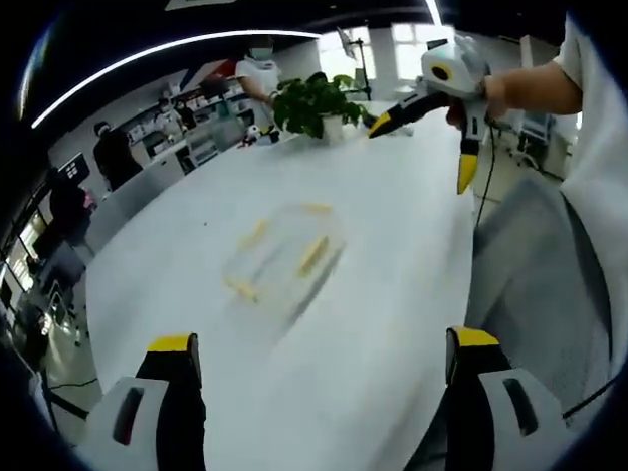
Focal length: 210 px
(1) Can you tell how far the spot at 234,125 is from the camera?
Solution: 244.2 centimeters or so.
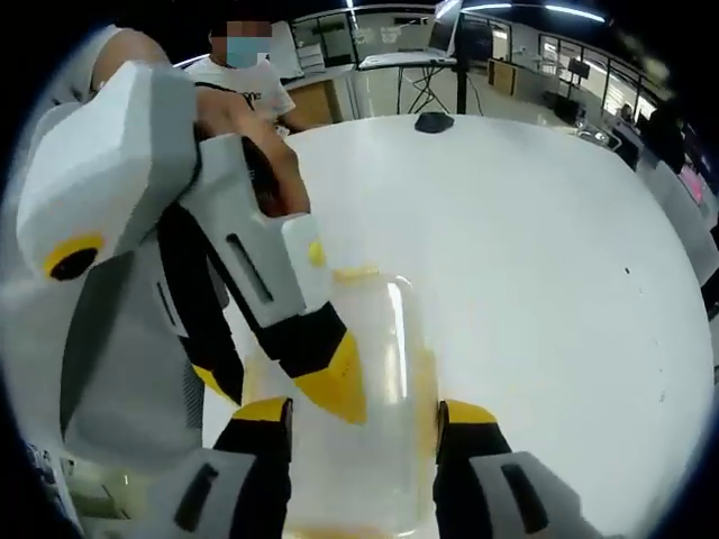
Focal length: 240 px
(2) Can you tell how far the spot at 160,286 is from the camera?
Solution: 9.3 centimeters or so.
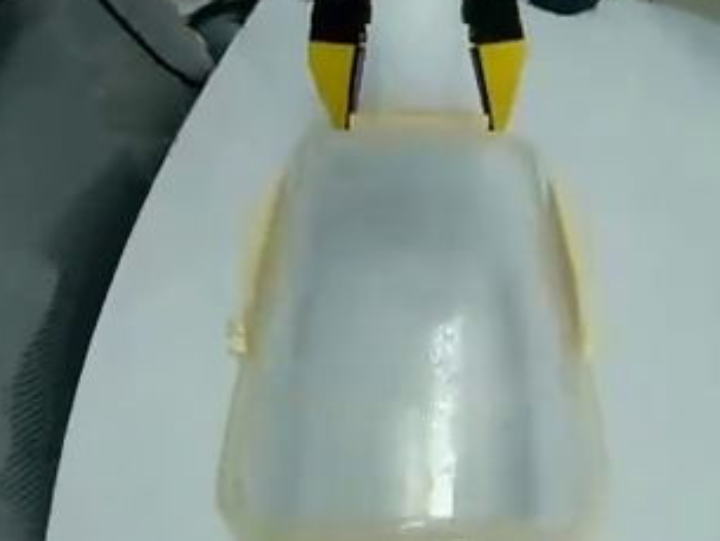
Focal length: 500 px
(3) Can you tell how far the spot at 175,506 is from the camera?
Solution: 19.3 centimeters or so.
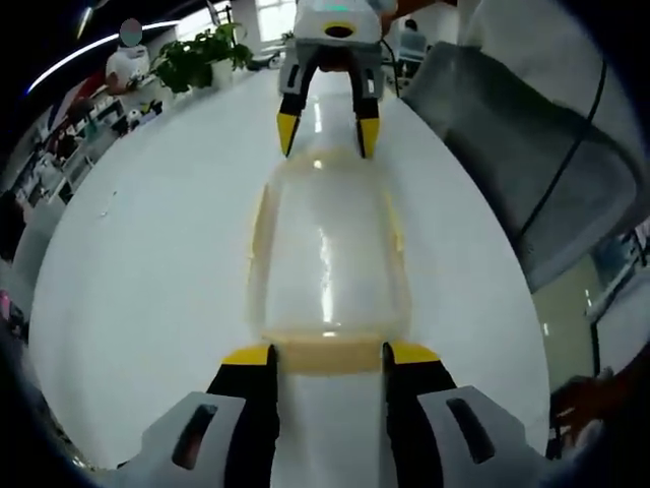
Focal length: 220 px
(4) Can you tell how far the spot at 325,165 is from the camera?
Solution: 22.7 centimeters or so.
